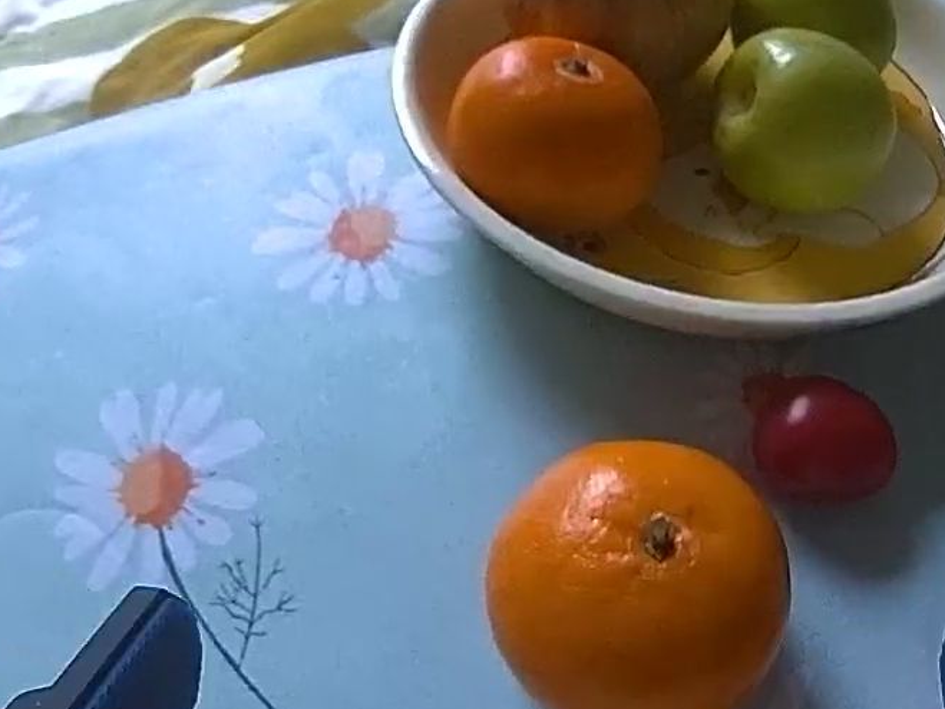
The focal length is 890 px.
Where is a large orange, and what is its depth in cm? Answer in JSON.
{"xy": [640, 566], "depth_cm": 15.0}
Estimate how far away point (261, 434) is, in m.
0.22
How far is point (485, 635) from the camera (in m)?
0.19
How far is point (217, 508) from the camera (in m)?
0.20
